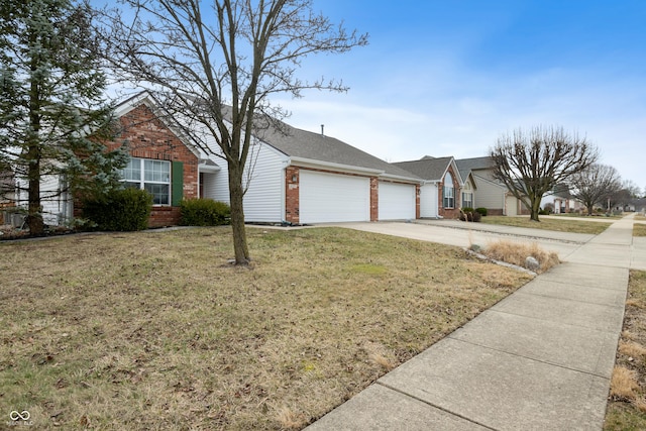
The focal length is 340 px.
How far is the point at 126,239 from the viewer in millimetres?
8875

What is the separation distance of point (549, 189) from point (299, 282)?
29352mm

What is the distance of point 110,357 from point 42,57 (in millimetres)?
9377

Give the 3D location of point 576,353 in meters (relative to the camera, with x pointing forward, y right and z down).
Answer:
(3.32, 2.50, 1.36)

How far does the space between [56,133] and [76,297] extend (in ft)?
22.6

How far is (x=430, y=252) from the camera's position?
9.08 m

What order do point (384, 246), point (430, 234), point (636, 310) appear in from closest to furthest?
1. point (636, 310)
2. point (384, 246)
3. point (430, 234)

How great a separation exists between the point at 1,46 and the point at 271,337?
11.1m

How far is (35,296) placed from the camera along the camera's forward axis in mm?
4562

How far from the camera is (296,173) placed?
1405 centimetres

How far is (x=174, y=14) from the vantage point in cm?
617

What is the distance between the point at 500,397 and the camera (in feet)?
8.38

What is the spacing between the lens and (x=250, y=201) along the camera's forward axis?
15469 mm

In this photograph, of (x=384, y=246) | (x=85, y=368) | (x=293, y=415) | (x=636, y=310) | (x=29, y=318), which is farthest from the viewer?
(x=384, y=246)

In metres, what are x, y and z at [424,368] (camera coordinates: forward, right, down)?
(3.00, 0.90, 1.37)

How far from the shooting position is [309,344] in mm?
3396

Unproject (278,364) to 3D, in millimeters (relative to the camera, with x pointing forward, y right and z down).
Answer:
(2990, -399, 1326)

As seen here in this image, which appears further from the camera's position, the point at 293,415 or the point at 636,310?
the point at 636,310

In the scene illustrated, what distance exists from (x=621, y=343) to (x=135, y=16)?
337 inches

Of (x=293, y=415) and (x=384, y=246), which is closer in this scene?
(x=293, y=415)

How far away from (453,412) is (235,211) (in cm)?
520

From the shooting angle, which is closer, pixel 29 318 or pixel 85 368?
pixel 85 368

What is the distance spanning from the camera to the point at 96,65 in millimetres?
5875
